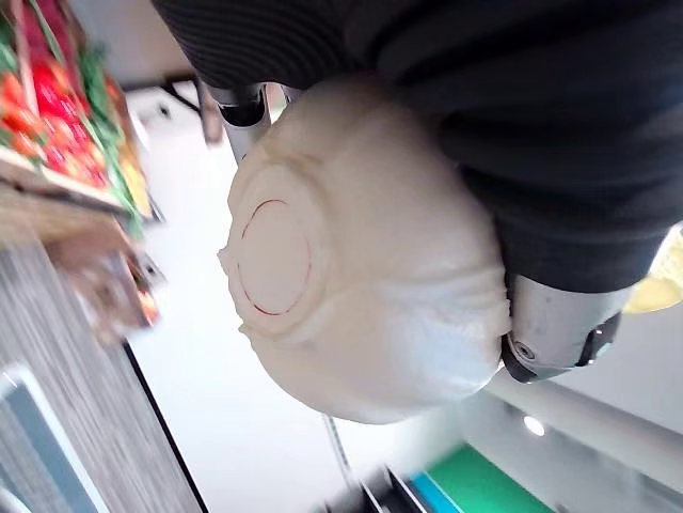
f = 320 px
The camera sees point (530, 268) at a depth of 7.1 cm.
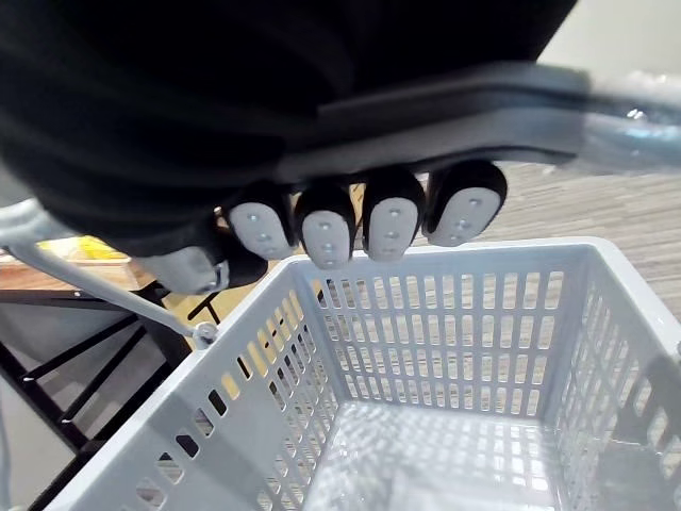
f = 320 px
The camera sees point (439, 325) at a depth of 29.9 cm.
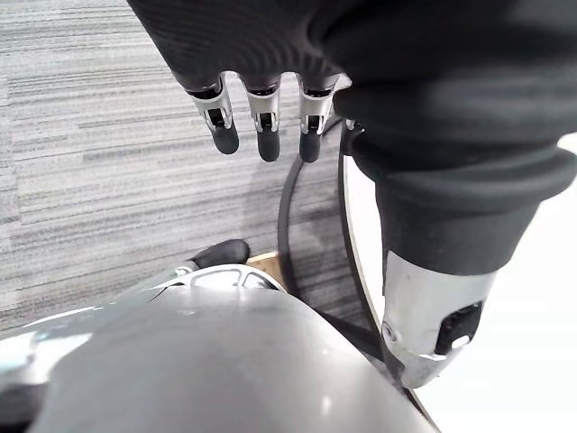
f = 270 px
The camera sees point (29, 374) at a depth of 15.8 cm.
